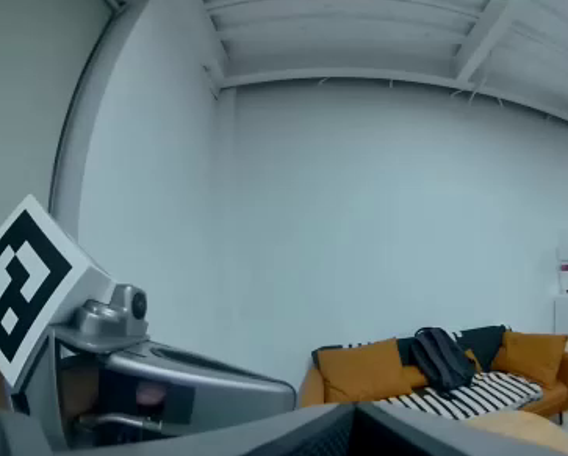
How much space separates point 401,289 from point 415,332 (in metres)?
0.324

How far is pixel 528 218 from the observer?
4.273 ft

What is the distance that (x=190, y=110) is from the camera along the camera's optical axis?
5.211ft

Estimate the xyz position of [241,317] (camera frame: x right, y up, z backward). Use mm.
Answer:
(-313, -599, -1584)

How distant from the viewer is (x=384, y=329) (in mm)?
1365

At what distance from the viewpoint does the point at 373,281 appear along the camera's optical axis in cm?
146.6

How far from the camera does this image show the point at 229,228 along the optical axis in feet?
5.766

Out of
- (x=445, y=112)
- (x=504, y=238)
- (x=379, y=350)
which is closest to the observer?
(x=379, y=350)

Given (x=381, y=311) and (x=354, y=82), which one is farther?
(x=354, y=82)

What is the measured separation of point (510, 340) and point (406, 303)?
83.5 cm

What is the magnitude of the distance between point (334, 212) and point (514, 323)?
1.683 m

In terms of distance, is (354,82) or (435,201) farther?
(354,82)

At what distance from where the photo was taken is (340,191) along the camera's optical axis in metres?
1.666

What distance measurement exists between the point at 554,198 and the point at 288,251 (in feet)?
7.959

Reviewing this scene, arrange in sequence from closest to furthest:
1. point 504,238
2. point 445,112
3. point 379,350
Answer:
point 379,350
point 504,238
point 445,112

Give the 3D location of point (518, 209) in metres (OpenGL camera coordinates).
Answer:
(1.858, 0.283, -1.342)

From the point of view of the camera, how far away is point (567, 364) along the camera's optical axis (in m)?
0.533

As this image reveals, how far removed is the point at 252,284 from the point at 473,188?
182.2 cm

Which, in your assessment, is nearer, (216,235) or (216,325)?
(216,325)

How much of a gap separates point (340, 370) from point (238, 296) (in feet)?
2.793

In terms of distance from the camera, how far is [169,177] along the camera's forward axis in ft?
4.406

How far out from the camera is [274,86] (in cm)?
202.2

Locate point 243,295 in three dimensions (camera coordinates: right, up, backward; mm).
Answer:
(-294, -452, -1620)
